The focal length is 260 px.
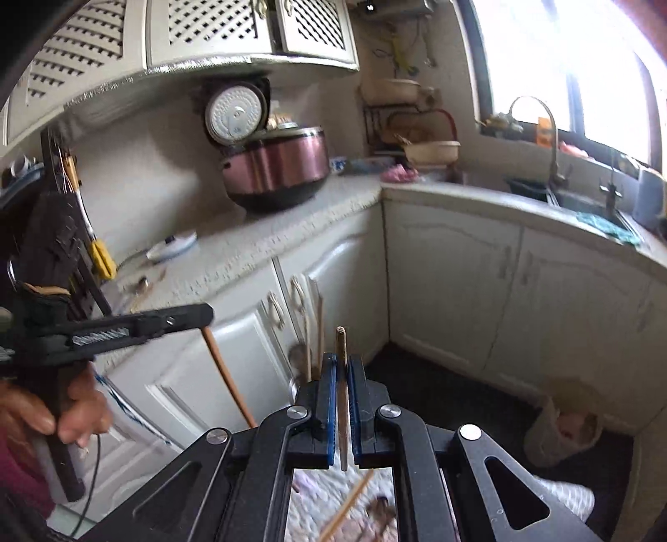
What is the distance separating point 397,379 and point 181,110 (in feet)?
4.388

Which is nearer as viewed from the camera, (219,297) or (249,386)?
(219,297)

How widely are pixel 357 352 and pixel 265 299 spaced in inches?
20.60

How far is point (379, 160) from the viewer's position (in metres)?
0.928

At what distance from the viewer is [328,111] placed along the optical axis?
1032mm

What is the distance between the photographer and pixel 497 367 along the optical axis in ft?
2.691

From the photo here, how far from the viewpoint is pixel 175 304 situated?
0.387 meters

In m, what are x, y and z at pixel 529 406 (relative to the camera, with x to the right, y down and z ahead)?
(0.803, 0.456, 0.768)

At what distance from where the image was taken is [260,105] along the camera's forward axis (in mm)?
677

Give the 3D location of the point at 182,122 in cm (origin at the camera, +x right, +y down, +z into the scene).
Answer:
(-51.3, -58.5, 60.4)

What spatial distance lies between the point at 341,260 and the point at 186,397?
547mm

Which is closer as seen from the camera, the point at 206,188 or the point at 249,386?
the point at 249,386

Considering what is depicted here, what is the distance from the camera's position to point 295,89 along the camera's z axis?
86.8cm

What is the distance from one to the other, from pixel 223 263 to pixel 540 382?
42.13 inches

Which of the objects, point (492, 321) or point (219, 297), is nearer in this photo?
point (219, 297)

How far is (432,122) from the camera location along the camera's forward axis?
96.5 cm

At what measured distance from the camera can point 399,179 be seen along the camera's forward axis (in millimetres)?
752
